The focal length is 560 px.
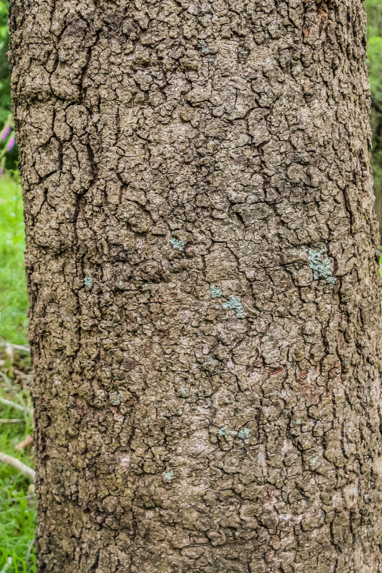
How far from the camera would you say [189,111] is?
3.49ft

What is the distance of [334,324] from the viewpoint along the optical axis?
1174mm

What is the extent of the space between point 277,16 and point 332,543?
110 centimetres

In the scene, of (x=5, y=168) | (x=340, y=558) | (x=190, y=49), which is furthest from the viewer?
(x=5, y=168)

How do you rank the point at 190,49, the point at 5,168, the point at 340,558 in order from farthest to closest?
the point at 5,168
the point at 340,558
the point at 190,49

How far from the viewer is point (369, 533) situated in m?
1.29

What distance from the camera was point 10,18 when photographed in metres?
1.23

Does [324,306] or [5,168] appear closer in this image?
[324,306]

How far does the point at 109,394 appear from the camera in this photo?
1.18 metres

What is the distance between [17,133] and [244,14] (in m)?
0.56

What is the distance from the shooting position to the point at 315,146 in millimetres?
1111

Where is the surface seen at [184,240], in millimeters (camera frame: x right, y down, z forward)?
(-13, -90, 1091)

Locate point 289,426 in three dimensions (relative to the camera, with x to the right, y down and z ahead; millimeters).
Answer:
(204, 289, 1144)

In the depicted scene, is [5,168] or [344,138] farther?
[5,168]

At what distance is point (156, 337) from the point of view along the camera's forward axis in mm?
1124

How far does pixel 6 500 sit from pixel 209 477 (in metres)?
1.43

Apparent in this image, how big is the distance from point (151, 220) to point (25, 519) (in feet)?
5.01

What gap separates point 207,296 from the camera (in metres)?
1.10

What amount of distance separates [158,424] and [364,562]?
61 cm

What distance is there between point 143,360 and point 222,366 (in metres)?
0.16

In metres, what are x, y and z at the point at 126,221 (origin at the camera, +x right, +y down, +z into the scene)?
(-0.13, -0.13, 1.11)

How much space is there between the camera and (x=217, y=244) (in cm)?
109

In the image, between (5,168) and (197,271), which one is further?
(5,168)
